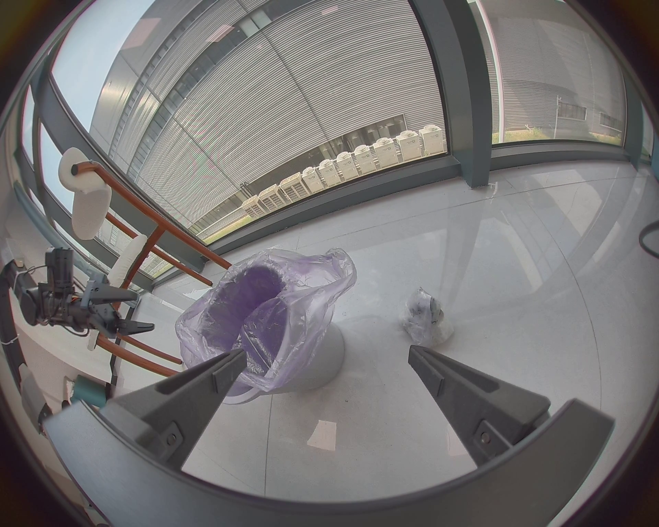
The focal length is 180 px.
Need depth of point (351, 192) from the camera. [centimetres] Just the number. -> 61.8
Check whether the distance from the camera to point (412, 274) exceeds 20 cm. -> Yes.
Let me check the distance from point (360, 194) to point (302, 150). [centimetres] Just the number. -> 26.6
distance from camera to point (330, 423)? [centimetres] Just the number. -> 30.3
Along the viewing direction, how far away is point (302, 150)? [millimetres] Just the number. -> 577
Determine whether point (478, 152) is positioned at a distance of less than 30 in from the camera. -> Yes.
